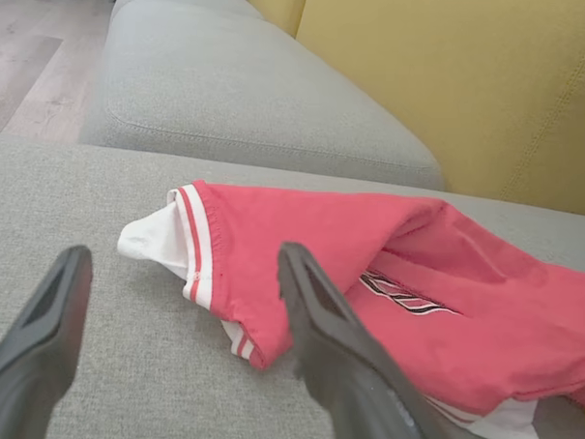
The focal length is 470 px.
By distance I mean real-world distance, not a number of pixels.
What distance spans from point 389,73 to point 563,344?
33.24 inches

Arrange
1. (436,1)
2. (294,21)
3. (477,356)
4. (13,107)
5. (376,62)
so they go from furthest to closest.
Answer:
(294,21) → (13,107) → (376,62) → (436,1) → (477,356)

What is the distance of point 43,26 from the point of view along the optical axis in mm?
2234

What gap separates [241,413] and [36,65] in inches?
75.15

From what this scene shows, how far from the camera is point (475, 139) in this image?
81.7cm

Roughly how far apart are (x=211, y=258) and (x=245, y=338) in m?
0.048

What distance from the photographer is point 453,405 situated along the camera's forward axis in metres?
0.255

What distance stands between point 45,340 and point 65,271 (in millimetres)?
19

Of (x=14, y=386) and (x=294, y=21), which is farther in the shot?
(x=294, y=21)

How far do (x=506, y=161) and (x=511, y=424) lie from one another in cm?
56.8

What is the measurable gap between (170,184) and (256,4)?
1.957 m

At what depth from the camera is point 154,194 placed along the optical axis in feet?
1.229

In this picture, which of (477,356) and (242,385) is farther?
(477,356)

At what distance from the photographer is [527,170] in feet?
2.510

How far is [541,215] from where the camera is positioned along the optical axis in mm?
591

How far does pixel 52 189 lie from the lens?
13.46 inches

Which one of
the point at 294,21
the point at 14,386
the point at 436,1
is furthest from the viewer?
the point at 294,21

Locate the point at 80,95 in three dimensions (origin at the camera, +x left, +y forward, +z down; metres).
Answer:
(0.739, 1.555, -0.444)

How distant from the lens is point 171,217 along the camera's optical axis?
27.4 centimetres

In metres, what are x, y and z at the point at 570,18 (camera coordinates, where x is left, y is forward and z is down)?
(-0.361, 0.704, -0.266)

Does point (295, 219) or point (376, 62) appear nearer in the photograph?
point (295, 219)

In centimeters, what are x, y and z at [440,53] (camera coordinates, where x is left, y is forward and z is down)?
(-25.9, 92.4, -29.9)

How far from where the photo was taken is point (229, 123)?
67.2 cm
